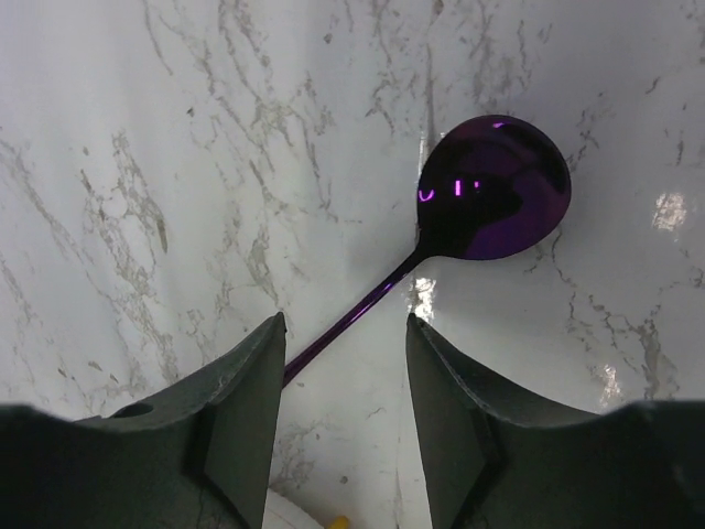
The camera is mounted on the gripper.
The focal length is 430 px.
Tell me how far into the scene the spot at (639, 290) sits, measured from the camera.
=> 12.4 centimetres
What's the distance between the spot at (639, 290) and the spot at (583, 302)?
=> 1.5 centimetres
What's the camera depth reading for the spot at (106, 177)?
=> 22.4 centimetres
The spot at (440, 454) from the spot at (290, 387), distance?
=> 13.4 centimetres
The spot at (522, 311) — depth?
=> 14.3 centimetres
